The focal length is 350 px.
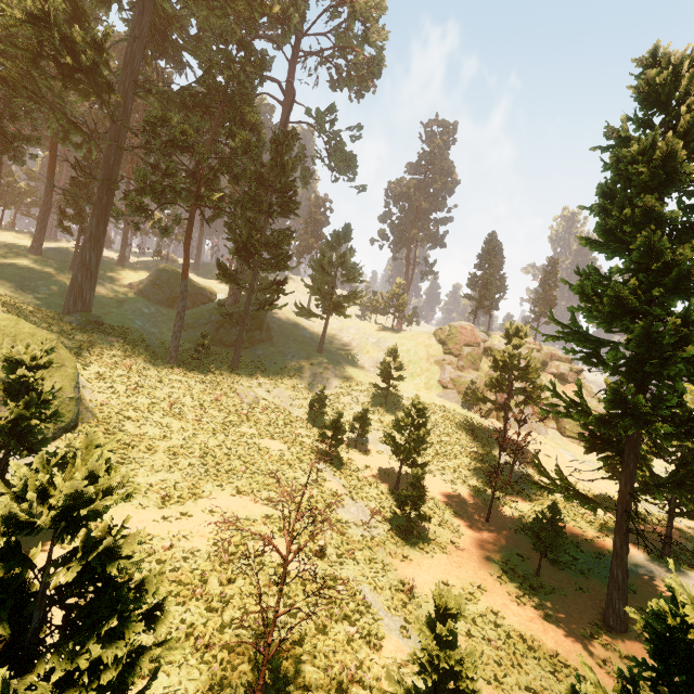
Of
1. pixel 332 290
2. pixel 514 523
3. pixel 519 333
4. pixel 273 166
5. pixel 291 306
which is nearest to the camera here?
pixel 514 523

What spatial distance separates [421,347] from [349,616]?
41067 millimetres

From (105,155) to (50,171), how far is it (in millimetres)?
16917

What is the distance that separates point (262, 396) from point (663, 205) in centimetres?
2825

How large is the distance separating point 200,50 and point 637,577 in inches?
2142

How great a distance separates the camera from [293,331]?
49.8 metres

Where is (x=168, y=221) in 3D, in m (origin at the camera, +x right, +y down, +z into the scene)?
(-32.34, -22.71, 62.91)

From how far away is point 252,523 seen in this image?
1464 cm

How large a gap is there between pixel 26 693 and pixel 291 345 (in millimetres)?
41958

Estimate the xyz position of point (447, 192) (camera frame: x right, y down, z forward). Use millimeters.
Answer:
(19927, -30699, 68938)

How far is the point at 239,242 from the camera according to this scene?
1273 inches

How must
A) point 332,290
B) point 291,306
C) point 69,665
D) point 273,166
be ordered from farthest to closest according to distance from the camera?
point 291,306, point 332,290, point 273,166, point 69,665

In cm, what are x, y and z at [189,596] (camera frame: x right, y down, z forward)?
(-463, 733, 1018)

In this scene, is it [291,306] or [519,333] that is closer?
[519,333]

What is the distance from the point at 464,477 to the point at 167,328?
3397 centimetres

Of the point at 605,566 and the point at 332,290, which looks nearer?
the point at 605,566

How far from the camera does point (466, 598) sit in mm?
14695

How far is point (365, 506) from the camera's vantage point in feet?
64.3

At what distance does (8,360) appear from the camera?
34.9ft

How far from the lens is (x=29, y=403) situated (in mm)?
10547

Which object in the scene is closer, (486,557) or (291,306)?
(486,557)

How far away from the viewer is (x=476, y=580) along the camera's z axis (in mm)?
15945

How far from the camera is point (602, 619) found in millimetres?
14664
